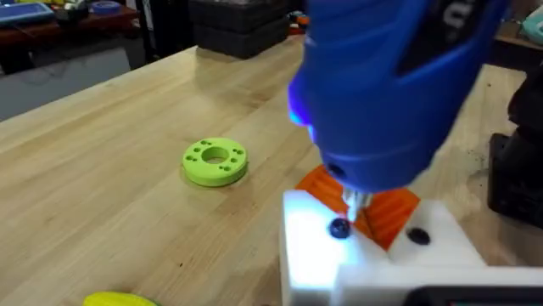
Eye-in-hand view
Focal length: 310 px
How much is the width of the lime-green disc?
A: 0.022 m
B: 0.088 m
C: 0.044 m
Answer:
B
In this picture, how far from the camera is the lime-green disc?
A: 0.447 m
B: 0.245 m
Answer:
A
